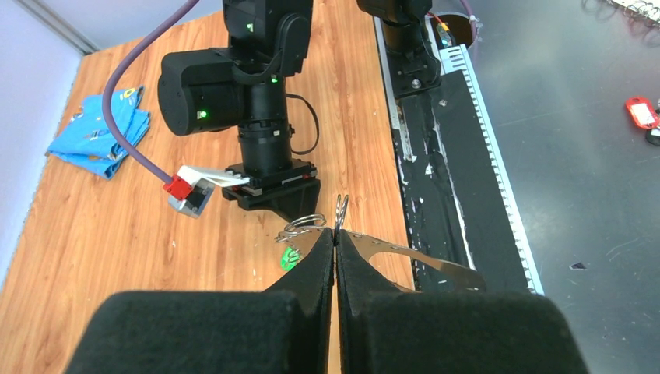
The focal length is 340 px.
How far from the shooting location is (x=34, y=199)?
2.155ft

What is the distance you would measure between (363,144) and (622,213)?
317 mm

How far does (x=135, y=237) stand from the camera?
0.546 metres

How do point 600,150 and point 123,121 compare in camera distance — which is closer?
point 600,150

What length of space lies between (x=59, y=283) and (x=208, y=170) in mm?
426

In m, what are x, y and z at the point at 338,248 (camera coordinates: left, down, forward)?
(-0.001, 0.021, 0.119)

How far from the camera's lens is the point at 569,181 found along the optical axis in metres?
0.392

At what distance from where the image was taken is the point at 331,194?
1.560ft

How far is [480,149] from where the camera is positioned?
1.436ft

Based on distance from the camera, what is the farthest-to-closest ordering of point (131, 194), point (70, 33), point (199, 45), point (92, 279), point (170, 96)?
point (70, 33), point (199, 45), point (131, 194), point (92, 279), point (170, 96)

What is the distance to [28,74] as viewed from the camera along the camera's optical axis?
0.715 m

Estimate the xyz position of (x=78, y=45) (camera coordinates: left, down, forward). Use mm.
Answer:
(641, -361, 829)

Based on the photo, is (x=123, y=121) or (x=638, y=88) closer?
(x=638, y=88)

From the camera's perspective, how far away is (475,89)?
18.73 inches

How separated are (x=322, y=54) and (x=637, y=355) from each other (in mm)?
570

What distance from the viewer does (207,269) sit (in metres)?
0.484

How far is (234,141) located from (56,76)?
0.551 m
